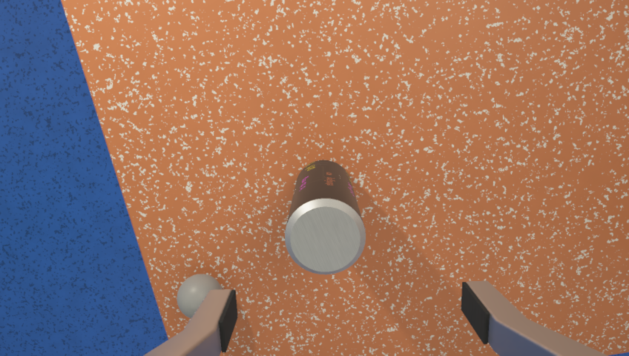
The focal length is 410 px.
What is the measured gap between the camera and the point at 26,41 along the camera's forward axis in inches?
38.97

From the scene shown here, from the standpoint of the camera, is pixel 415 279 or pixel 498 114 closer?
pixel 498 114

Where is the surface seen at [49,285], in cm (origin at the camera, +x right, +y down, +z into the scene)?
(-73.7, 29.8, 114.4)

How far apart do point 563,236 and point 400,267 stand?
0.528ft

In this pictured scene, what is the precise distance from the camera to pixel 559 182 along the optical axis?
39.1 cm

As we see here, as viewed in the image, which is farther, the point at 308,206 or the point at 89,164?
the point at 89,164

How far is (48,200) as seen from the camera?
108.5 cm

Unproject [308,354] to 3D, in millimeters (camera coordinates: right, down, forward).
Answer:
(-7, 189, 440)

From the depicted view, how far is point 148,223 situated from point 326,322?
0.681ft

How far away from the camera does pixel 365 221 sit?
403 millimetres

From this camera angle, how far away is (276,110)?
0.379 metres

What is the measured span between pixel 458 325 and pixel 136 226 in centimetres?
34.3

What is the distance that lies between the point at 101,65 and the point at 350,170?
24.6 cm

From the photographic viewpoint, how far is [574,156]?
1.263ft

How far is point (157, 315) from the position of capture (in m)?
1.163

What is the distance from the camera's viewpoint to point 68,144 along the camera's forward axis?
1048mm

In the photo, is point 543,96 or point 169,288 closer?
point 543,96
